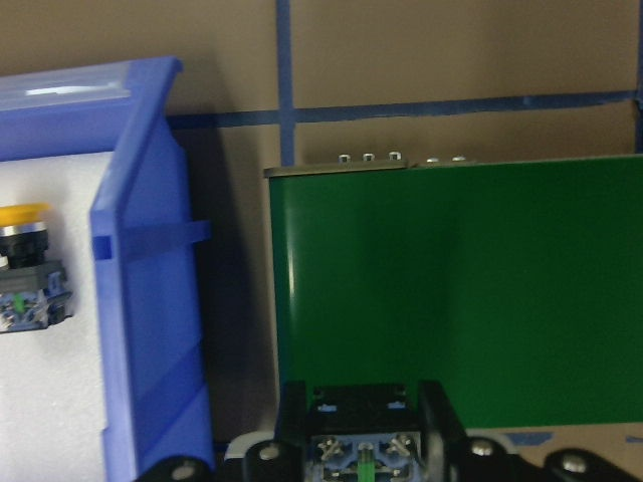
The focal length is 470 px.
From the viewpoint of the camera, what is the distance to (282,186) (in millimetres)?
257

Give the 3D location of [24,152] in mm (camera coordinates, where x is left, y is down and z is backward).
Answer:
(195, -59, -303)

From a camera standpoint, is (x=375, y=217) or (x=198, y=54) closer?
(x=375, y=217)

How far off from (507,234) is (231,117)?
19.8cm

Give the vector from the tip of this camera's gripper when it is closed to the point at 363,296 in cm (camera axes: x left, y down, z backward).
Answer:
(-0.9, -2.7, -10.0)

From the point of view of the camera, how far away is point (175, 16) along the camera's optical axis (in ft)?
1.06

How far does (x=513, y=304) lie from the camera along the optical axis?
0.26m

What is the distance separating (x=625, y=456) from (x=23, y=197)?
1.494 feet

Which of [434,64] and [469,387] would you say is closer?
[469,387]

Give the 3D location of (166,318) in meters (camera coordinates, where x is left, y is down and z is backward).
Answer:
(0.088, 0.042, -0.260)

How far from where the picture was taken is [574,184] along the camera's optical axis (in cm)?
25.0

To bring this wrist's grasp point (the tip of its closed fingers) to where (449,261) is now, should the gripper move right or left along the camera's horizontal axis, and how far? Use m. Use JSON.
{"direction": "right", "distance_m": 0.056}

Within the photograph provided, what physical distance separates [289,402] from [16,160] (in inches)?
10.98

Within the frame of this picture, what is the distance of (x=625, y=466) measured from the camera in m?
0.33

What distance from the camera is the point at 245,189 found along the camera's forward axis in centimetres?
32.9

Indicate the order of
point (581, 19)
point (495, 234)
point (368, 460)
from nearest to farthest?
point (368, 460) → point (495, 234) → point (581, 19)

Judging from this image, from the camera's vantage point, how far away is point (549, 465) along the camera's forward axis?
10.4cm

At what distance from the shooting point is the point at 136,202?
0.765ft

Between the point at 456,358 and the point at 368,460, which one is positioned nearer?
the point at 368,460

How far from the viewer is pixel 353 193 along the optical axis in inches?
10.05

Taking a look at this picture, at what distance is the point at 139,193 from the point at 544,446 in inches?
12.54

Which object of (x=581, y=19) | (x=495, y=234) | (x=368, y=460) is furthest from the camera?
(x=581, y=19)

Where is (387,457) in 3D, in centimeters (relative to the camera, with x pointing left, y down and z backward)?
(-1.9, 6.5, -14.2)

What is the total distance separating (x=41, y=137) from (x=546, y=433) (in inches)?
15.42

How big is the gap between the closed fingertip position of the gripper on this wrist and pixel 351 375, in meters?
0.10

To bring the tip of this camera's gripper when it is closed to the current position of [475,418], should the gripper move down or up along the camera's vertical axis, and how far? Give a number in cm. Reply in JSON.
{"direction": "down", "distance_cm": 4.0}

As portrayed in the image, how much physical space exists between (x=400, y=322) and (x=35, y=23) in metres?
0.33
